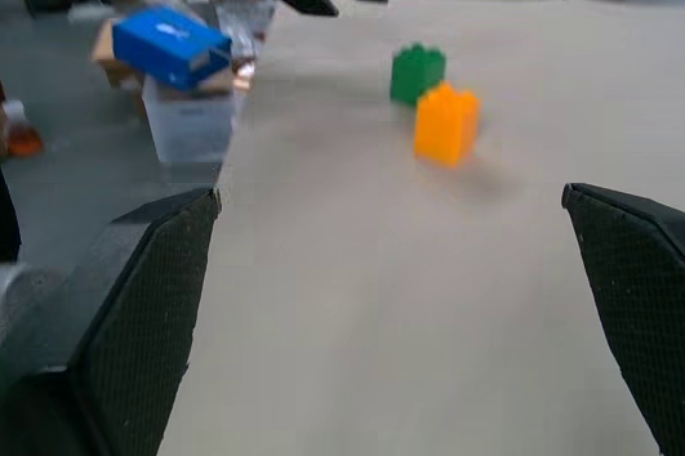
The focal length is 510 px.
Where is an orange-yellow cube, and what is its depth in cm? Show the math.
Position in the image: (448, 111)
Edge pixels: (434, 160), (457, 91)
Apparent size = √((457 − 434)² + (160 − 91)²) = 73 px
Physical size ≈ 4.7 cm
Distance from the camera = focal length × physical size / apparent size = 510 × 4.7 / 73 = 32.8 cm
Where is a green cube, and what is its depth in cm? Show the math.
Position in the image: (419, 66)
Edge pixels: (412, 105), (422, 47)
Apparent size = √((422 − 412)² + (105 − 47)²) = 59 px
Physical size ≈ 4.6 cm
Distance from the camera = focal length × physical size / apparent size = 510 × 4.6 / 59 = 39.8 cm
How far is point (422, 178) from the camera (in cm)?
32.0
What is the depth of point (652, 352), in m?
0.074
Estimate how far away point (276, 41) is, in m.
0.515
